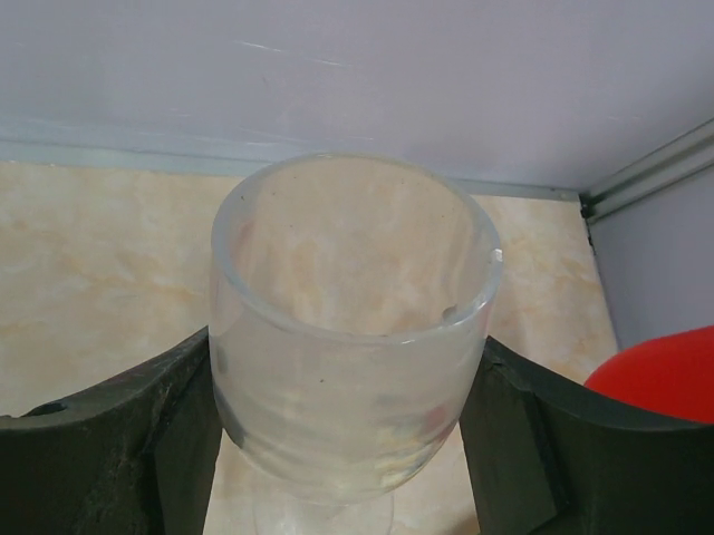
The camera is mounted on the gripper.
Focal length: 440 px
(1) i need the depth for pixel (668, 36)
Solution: 0.253 m
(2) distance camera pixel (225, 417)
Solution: 0.115 m
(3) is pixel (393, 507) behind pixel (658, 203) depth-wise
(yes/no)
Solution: no
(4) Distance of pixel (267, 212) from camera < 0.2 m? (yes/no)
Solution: yes
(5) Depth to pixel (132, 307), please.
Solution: 0.250 m
